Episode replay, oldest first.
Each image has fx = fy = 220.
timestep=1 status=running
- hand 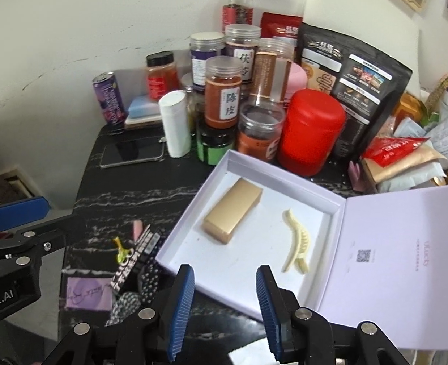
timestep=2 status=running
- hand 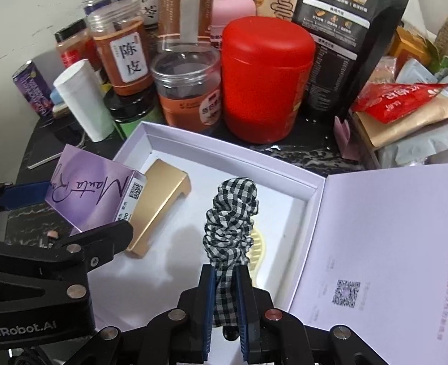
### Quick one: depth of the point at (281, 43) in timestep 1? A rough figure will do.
The estimated depth of the point at (281, 43) in timestep 1 from the camera is 30 centimetres.

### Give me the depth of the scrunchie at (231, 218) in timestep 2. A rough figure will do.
The depth at the scrunchie at (231, 218) in timestep 2 is 12 centimetres.

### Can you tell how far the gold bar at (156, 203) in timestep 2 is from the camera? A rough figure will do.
The estimated depth of the gold bar at (156, 203) in timestep 2 from the camera is 22 centimetres.

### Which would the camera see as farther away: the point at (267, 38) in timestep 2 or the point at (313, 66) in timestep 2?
Seen from the camera, of the point at (267, 38) in timestep 2 and the point at (313, 66) in timestep 2 the further one is the point at (313, 66) in timestep 2.

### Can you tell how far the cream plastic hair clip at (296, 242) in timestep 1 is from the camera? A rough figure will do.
The z-distance from the camera to the cream plastic hair clip at (296, 242) in timestep 1 is 34 centimetres.

